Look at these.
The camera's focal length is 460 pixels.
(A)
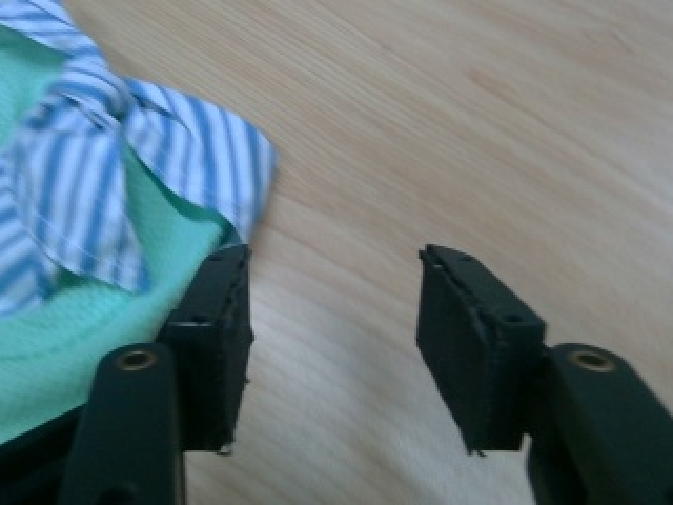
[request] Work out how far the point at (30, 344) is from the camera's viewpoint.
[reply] 4.8 in
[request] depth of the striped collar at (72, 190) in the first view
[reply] 4.8 in
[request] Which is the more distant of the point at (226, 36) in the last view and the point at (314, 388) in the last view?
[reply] The point at (226, 36) in the last view
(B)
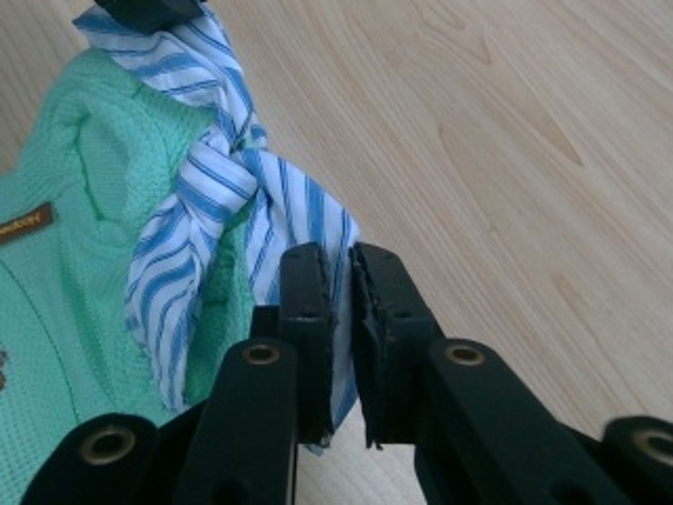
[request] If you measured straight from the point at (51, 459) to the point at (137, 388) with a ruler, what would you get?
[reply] 4.9 in
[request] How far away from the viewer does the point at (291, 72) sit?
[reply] 9.1 in
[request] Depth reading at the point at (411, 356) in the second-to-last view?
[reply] 5.4 in
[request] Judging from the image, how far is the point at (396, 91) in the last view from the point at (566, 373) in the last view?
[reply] 6.1 in
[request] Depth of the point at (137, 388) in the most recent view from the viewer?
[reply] 6.5 in
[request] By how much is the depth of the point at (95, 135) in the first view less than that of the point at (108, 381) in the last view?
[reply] 1.5 in
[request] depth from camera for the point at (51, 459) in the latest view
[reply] 2.0 in
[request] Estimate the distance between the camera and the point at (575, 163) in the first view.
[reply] 6.9 in
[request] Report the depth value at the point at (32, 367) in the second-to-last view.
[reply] 4.7 in
